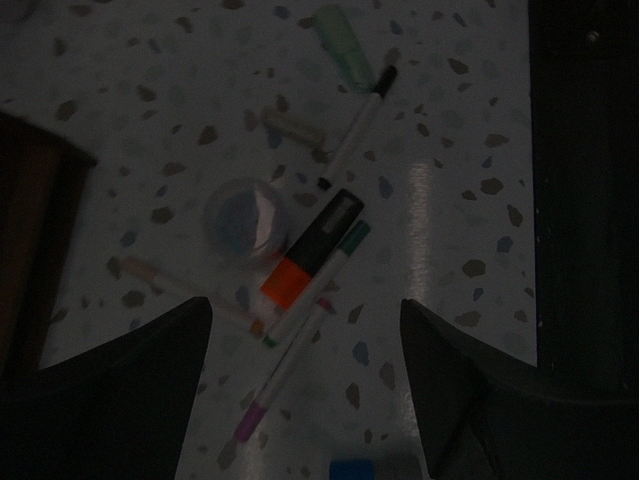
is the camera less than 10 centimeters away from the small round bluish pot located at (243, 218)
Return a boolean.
false
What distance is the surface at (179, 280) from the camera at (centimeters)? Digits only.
31.3
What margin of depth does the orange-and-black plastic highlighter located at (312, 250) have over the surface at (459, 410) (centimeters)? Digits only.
21.3
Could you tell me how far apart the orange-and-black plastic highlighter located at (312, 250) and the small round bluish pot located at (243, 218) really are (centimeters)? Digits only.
5.8
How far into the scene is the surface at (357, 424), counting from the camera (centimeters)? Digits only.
29.6
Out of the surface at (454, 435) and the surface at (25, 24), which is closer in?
surface at (454, 435)
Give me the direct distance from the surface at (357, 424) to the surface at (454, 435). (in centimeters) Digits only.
22.6
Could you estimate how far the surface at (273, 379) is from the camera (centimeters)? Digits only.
29.4
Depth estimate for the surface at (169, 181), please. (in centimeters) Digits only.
32.6
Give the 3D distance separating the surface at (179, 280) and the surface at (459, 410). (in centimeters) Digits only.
27.1
